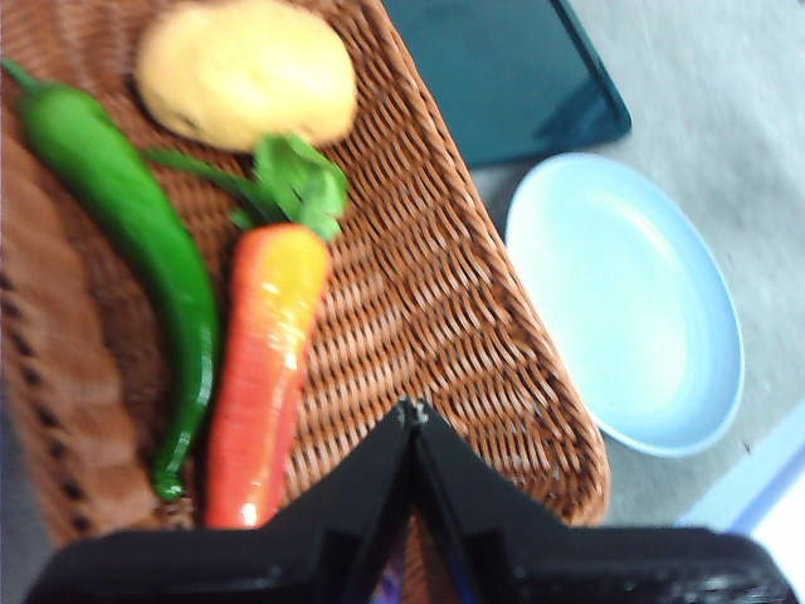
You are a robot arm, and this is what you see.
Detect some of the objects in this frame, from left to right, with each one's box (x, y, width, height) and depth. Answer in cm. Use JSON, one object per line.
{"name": "brown wicker basket", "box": [1, 0, 608, 544], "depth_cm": 28.2}
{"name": "green chili pepper", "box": [3, 58, 216, 443], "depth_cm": 21.4}
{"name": "yellow potato", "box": [136, 0, 221, 152], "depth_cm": 22.6}
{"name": "orange carrot", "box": [205, 223, 126, 305], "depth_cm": 22.2}
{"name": "dark green tray", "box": [385, 0, 246, 166], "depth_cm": 42.1}
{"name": "light blue plate", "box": [506, 154, 237, 303], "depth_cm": 39.8}

